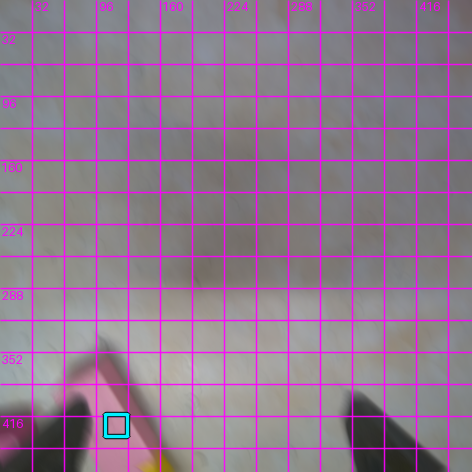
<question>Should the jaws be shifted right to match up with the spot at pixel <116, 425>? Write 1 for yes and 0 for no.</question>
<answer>0</answer>
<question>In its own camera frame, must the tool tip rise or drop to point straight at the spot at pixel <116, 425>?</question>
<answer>Down</answer>
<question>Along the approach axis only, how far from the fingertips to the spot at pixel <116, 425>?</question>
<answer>2.3 centimeters</answer>
